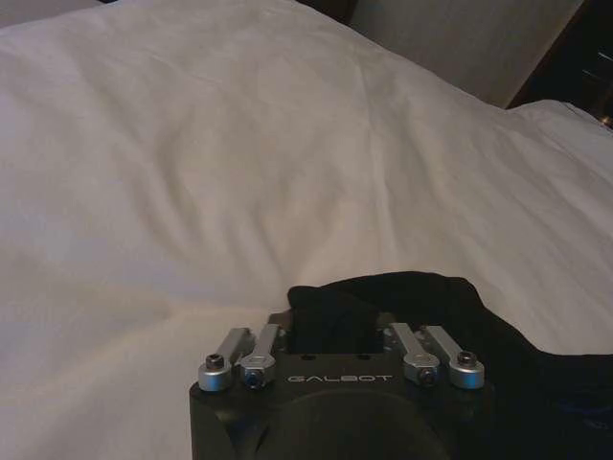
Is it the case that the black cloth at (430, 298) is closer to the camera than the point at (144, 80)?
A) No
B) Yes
B
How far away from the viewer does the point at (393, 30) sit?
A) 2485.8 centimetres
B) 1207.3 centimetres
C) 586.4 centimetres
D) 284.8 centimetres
D
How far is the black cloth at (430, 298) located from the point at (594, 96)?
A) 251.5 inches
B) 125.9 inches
B
